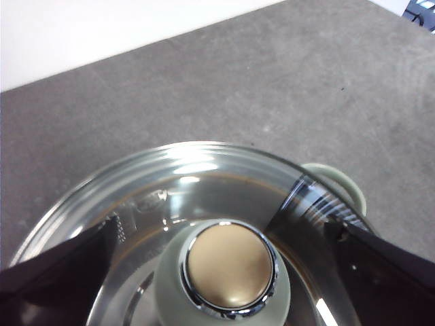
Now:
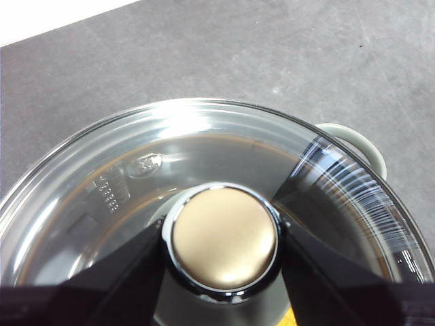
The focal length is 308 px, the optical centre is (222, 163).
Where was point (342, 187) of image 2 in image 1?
[327, 219]
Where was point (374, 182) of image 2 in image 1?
[354, 216]
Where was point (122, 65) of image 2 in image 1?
[125, 106]
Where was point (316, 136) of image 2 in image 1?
[302, 174]
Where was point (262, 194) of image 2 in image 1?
[257, 227]
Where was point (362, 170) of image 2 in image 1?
[343, 205]
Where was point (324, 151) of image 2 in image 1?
[309, 187]
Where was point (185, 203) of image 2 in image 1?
[197, 234]
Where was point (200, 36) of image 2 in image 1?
[197, 79]
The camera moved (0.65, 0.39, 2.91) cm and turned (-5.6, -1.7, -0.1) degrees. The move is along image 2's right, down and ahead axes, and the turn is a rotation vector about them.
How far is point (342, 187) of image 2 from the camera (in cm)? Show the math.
In image 1: (327, 219)
Lens distortion: small
Corrected for the turn = (327, 219) rotated by (5.6, 1.7, 0.1) degrees = (336, 189)
Disparity in x = 336 - 342 = -6 px, too small to triangulate
Depth by eye ≈ 20.4 cm
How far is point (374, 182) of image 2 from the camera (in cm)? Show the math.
In image 1: (354, 216)
Lens distortion: small
Corrected for the turn = (354, 216) rotated by (5.6, 1.7, 0.1) degrees = (363, 186)
Disparity in x = 363 - 374 = -11 px
Pixels from centre = 363 - 222 = 141 px
Depth = (focal length * move right - pixels from centre * move ahead) / disparity = (308 * 0.65 - 141 * 2.91) / (-11) = (200.2 - 410.31) / (-11) = -210.11 / (-11) = 19.1 cm
